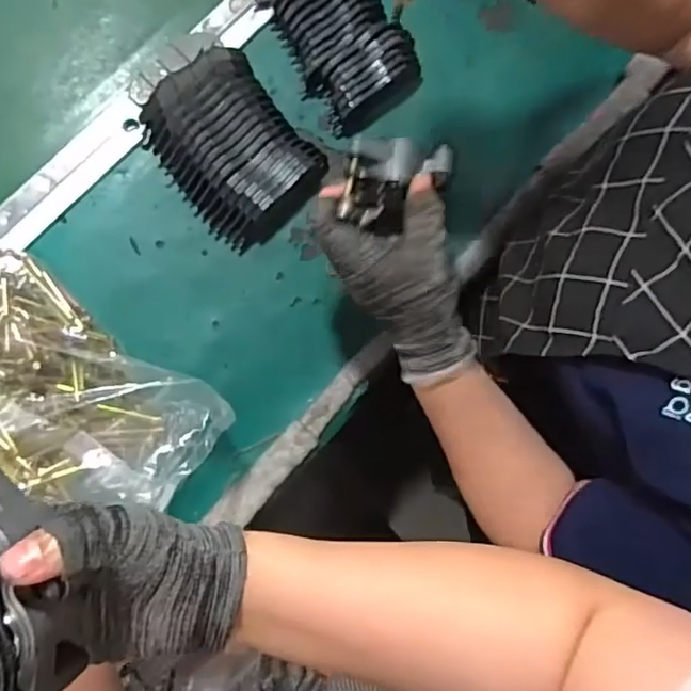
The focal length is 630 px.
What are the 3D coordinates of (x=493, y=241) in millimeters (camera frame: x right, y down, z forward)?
(131, -93, 578)

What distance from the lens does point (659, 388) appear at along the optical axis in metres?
0.39

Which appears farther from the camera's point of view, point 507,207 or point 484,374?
point 507,207

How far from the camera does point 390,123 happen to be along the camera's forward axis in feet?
1.85

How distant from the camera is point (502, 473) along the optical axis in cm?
48.2

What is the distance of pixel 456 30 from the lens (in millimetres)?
594

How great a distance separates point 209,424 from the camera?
0.44 m

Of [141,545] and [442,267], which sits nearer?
[141,545]

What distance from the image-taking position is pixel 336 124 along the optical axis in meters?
0.55

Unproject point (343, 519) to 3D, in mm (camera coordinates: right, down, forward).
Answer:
(-5, 329, 1207)

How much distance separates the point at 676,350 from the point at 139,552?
316 mm

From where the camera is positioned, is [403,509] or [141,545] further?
[403,509]

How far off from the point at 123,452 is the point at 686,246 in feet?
1.26

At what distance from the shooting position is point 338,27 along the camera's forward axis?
537mm

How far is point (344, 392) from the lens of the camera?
549mm

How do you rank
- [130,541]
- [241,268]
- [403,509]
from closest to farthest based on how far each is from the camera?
[130,541], [241,268], [403,509]

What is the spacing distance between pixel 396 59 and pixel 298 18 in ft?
0.30

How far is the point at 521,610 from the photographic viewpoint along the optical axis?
322 millimetres

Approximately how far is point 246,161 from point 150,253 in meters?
0.11

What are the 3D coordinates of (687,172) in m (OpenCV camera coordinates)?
(0.213, -0.109, 0.415)

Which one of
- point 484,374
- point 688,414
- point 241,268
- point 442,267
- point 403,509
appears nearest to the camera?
point 688,414

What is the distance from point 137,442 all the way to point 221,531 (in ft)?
0.50

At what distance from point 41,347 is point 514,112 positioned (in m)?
0.46
